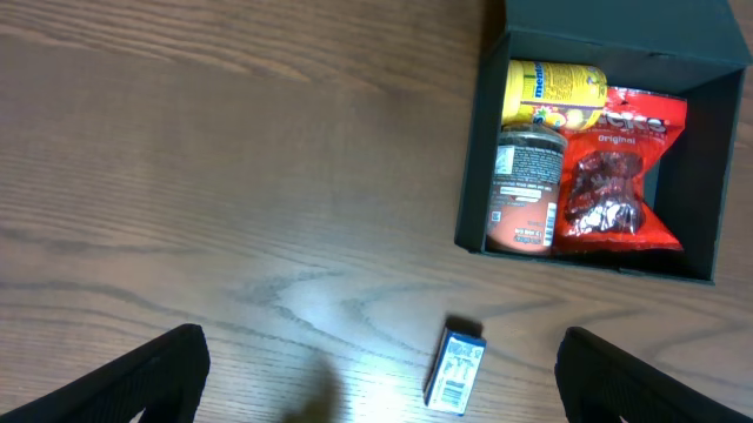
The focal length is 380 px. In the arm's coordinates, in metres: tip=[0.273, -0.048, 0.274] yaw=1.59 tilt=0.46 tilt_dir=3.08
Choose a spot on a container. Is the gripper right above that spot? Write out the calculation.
Container: at (532, 146)
Going straight down, the gripper lands at: (366, 245)
Gap right in the picture ≈ 0.135 m
Gap up in the picture ≈ 0.087 m
Picture right, in the arm's axes = (cos(yaw), sin(yaw)) = (cos(1.59), sin(1.59)) = (-0.019, 1.000)
Picture up, in the arm's axes = (-sin(yaw), cos(yaw)) = (-1.000, -0.019)
Move = gap right × picture right + gap up × picture up = 0.135 × (-0.019, 1.000) + 0.087 × (-1.000, -0.019) = (-0.090, 0.133) m
Target = tip + move = (0.273, -0.048) + (-0.090, 0.133) = (0.183, 0.085) m
Distance to move = √((-0.090)² + 0.133²) = 0.161 m
Lined up (within 0.02 m)? 0.161 ≥ 0.02, so no
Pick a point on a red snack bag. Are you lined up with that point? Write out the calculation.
Red snack bag: at (607, 221)
Going straight down, the gripper lands at: (366, 245)
Gap right in the picture ≈ 0.214 m
Gap up in the picture ≈ 0.027 m
Picture right, in the arm's axes = (cos(yaw), sin(yaw)) = (cos(1.59), sin(1.59)) = (-0.019, 1.000)
Picture up, in the arm's axes = (-sin(yaw), cos(yaw)) = (-1.000, -0.019)
Move = gap right × picture right + gap up × picture up = 0.214 × (-0.019, 1.000) + 0.027 × (-1.000, -0.019) = (-0.031, 0.213) m
Target = tip + move = (0.273, -0.048) + (-0.031, 0.213) = (0.242, 0.165) m
Distance to move = √((-0.031)² + 0.213²) = 0.215 m
Lined up (within 0.02 m)? 0.215 ≥ 0.02, so no
